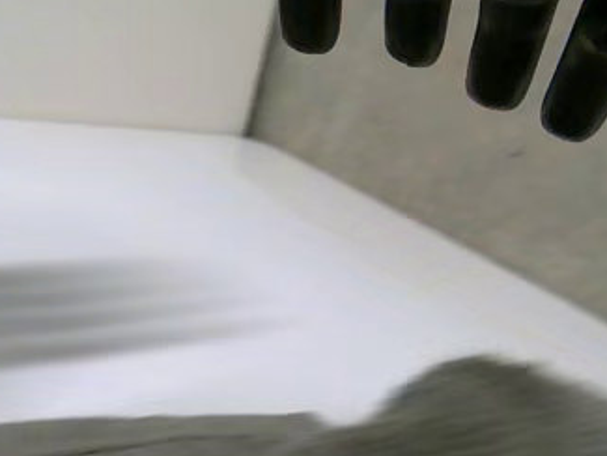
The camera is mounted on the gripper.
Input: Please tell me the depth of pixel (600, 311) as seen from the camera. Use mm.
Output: It's roughly 634 millimeters from the lens.
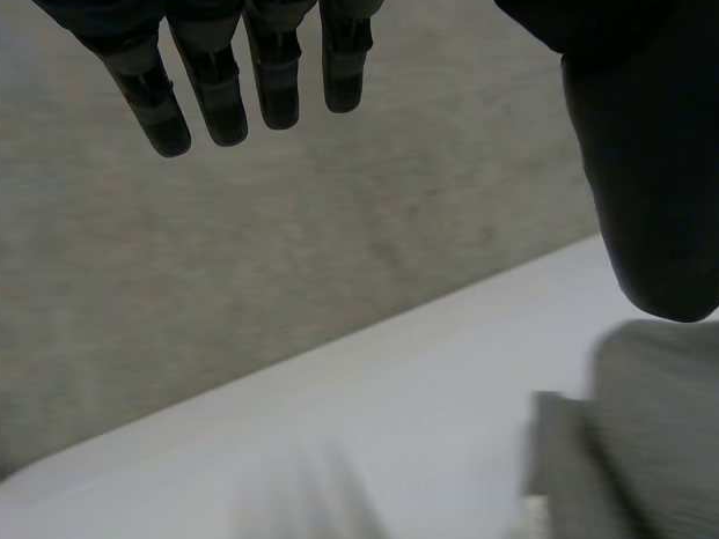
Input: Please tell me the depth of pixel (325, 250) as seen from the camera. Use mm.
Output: It's roughly 691 millimeters from the lens.
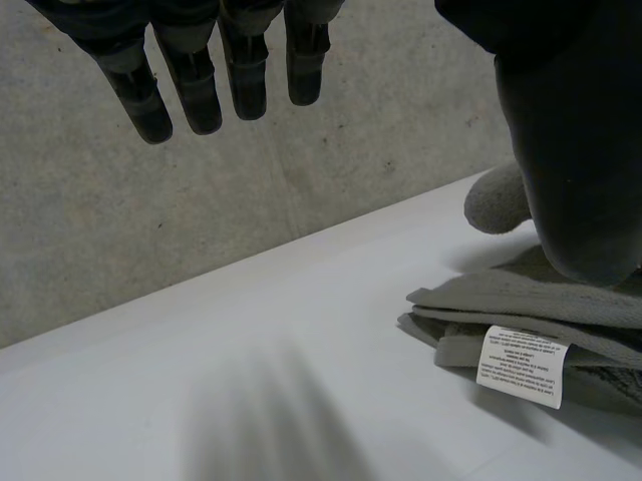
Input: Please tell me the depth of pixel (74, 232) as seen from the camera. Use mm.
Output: It's roughly 591 millimeters from the lens.
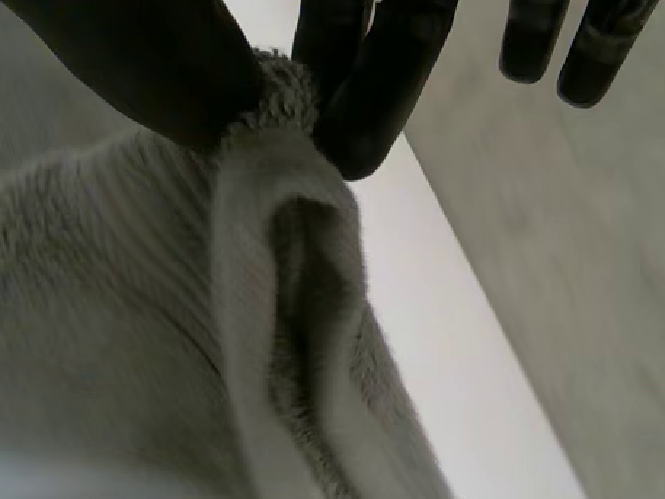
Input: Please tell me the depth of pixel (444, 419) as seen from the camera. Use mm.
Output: It's roughly 436 millimeters from the lens.
